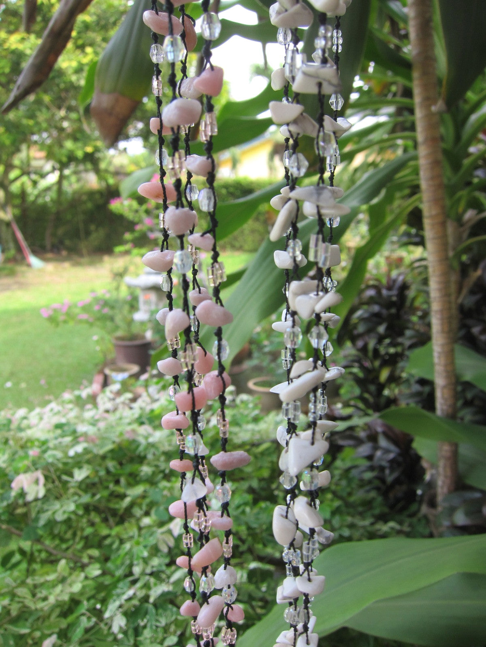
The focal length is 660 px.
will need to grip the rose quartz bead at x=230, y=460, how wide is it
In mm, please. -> 5 mm
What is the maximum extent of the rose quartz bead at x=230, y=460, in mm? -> 11 mm
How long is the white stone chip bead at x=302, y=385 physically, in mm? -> 12 mm
